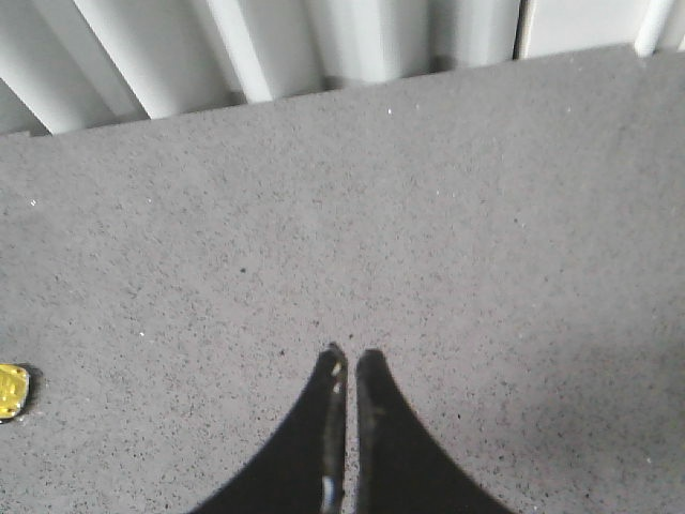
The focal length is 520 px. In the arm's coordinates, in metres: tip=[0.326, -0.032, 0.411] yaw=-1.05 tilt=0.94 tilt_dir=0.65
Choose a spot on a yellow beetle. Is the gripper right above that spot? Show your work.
Yellow beetle: pixel (13, 390)
Going straight down, the gripper lands: below the picture
Error right in the picture ≈ -0.333 m
Error up in the picture ≈ 0.110 m
Picture right, in the arm's axes = (cos(yaw), sin(yaw)) = (cos(-1.05), sin(-1.05)) = (0.498, -0.867)
Picture up, in the arm's axes = (-sin(yaw), cos(yaw)) = (0.867, 0.498)
Move = error right × picture right + error up × picture up = -0.333 × (0.498, -0.867) + 0.110 × (0.867, 0.498) = (-0.070, 0.343) m
Target = tip + move = (0.326, -0.032) + (-0.070, 0.343) = (0.256, 0.311) m
Distance to move = √((-0.070)² + 0.343²) = 0.350 m
Lined up (within 0.02 m)? 0.350 ≥ 0.02, so no
